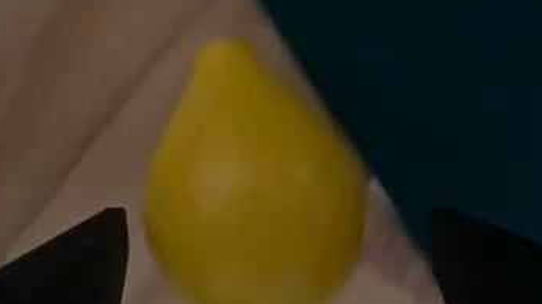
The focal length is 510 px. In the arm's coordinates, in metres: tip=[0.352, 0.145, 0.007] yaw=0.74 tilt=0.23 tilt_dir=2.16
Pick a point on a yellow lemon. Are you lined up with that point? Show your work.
Yellow lemon: at (252, 209)
Spot straight below the gripper: (282, 236)
Gap right in the picture ≈ -0.007 m
Gap up in the picture ≈ 0.007 m
Picture right, in the arm's axes = (cos(yaw), sin(yaw)) = (cos(0.74), sin(0.74)) = (0.738, 0.674)
Picture up, in the arm's axes = (-sin(yaw), cos(yaw)) = (-0.674, 0.738)
Move = gap right × picture right + gap up × picture up = -0.007 × (0.738, 0.674) + 0.007 × (-0.674, 0.738) = (-0.010, 0.000) m
New position = tip + move = (0.352, 0.145) + (-0.010, 0.000) = (0.342, 0.145) m
Distance to move = √((-0.010)² + 0.000²) = 0.010 m
Lined up (within 0.02 m)? 0.010 < 0.02, so yes
